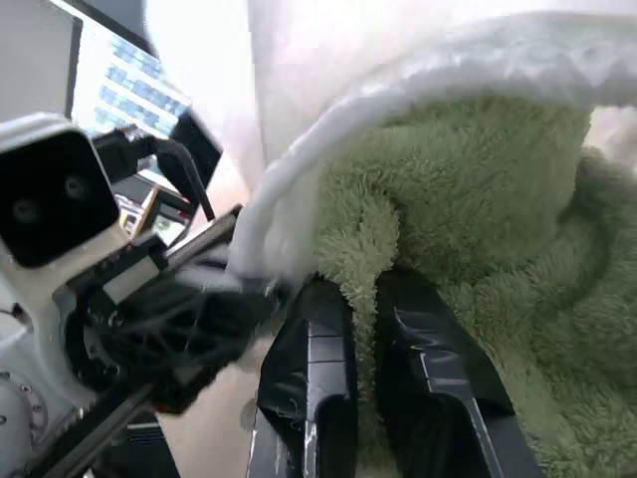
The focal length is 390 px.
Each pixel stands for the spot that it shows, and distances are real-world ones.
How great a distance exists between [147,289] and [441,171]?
10.1cm

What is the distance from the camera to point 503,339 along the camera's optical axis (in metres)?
0.085

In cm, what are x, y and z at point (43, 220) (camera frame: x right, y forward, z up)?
(-8.9, 12.8, 0.6)

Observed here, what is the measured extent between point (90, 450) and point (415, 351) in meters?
0.114

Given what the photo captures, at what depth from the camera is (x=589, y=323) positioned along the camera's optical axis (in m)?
0.078

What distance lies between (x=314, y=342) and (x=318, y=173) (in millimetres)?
31

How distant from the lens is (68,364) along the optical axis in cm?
13.3

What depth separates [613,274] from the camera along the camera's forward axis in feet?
0.268

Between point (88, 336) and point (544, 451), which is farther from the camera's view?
point (88, 336)

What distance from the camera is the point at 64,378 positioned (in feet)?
0.440

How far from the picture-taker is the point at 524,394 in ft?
0.257

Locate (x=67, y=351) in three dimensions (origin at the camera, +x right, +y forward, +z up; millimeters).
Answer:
(-84, 132, -38)

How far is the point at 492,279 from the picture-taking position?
0.086 m

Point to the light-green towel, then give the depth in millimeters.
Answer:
(467, 178), 75 millimeters

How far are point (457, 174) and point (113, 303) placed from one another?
0.369 feet

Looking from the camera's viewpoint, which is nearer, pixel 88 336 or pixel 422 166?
pixel 422 166

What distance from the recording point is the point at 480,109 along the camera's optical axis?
68 mm
